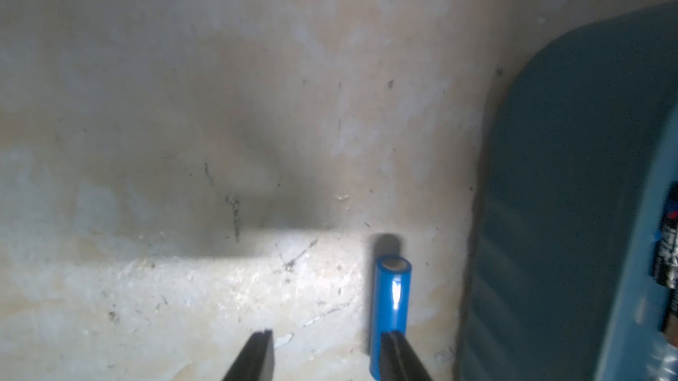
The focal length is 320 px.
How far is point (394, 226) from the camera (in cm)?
12.8
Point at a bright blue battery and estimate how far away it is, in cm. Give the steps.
Position in the image: (391, 266)
Endpoints: (371, 317), (406, 319)
Size in the image = sqrt((406 - 371)^2 + (319 - 317)^2) = 35 px
Real size: about 1.3 cm
Distance from the camera = focal length * real size / size in the image = 320 * 1.3 / 35 = 11.9 cm
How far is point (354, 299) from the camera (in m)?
0.132
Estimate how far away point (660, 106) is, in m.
0.063
